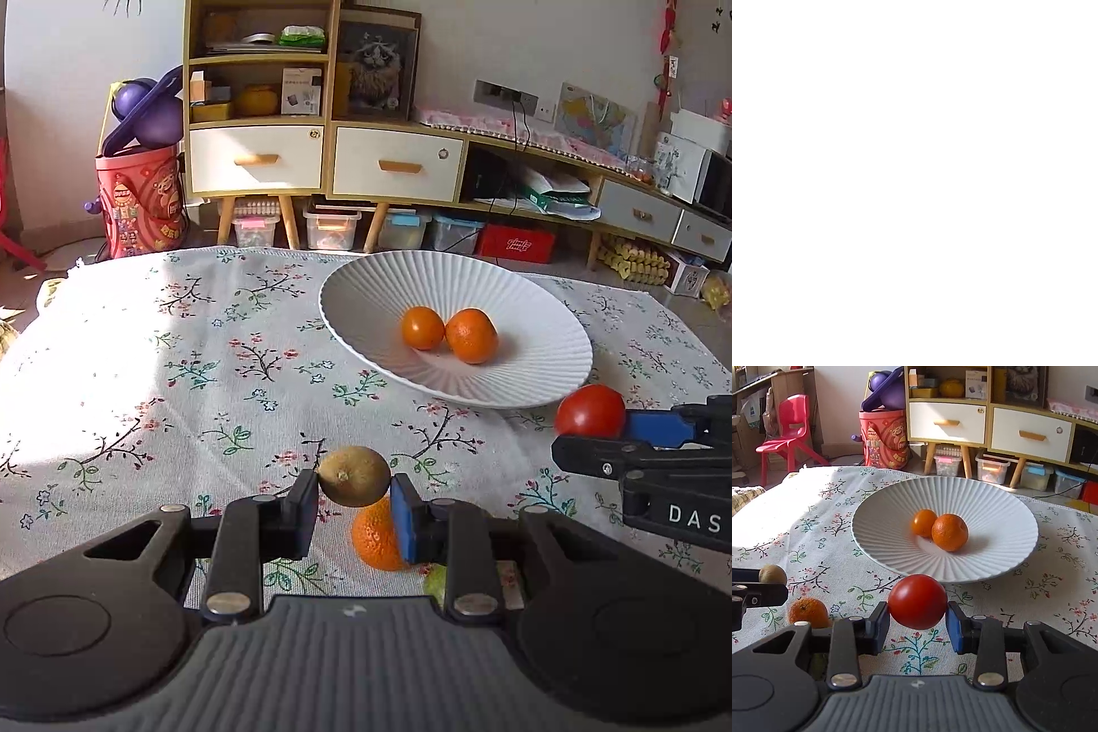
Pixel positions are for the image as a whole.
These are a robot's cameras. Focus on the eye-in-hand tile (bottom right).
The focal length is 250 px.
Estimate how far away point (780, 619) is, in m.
0.209
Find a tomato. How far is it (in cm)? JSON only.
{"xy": [918, 601], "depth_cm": 12.7}
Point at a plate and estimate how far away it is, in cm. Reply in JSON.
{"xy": [986, 569], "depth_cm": 21.2}
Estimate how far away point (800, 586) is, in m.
0.240
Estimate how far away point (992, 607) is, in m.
0.220
